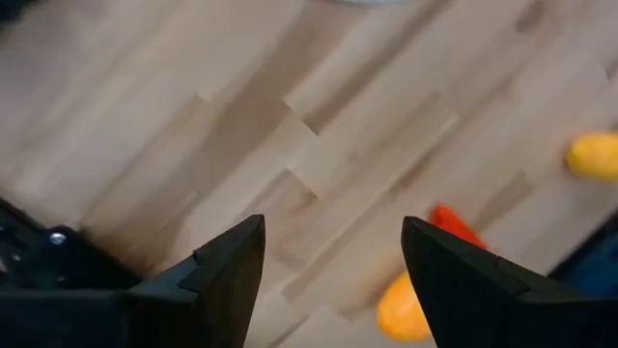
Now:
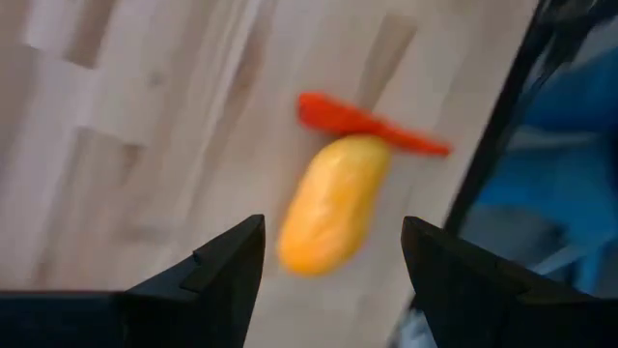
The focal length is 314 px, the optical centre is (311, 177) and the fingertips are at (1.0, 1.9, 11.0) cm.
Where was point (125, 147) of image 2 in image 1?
[306, 193]
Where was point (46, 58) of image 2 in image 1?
[292, 117]
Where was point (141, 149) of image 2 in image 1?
[315, 199]
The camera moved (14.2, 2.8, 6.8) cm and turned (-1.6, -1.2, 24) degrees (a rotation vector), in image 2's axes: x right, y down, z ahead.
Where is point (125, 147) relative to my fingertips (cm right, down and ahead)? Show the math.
In image 1: (306, 193)
Lens distortion: small
Without the rotation = (306, 193) rotated by (1.6, 1.2, -24) degrees = (318, 184)
Shift in x = 318 − 125 = 193 px
Pixels from centre = 318 − 311 = 7 px
Depth = (focal length × move right − pixels from centre × move ahead) / shift = (314 × 14.2 − 7 × 6.8) / 193 = (4458.8 − 47.6) / 193 = 4411.2 / 193 = 22.9 cm
Right of the camera ≈ -13.8 cm
Down from the camera ≈ -2.2 cm
Offset = (right, down, depth) − fingertips = (-13.8, -2.2, 22.9) − (1.0, 1.9, 11.0) = (-14.8, -4.1, 11.9) cm
Between the fingers? no
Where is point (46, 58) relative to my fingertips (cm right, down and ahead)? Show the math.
In image 1: (292, 117)
Lens distortion: small
Without the rotation = (292, 117) rotated by (1.6, 1.2, -24) degrees = (274, 120)
Shift in x = 274 − 46 = 228 px
Pixels from centre = 274 − 311 = -37 px
Depth = (focal length × move right − pixels from centre × move ahead) / shift = (314 × 14.2 − (-37) × 6.8) / 228 = (4458.8 − (-251.6)) / 228 = 4710.4 / 228 = 20.7 cm
Right of the camera ≈ -17.7 cm
Down from the camera ≈ -7.9 cm
Offset = (right, down, depth) − fingertips = (-17.7, -7.9, 20.7) − (1.0, 1.9, 11.0) = (-18.7, -9.8, 9.7) cm
Between the fingers? no
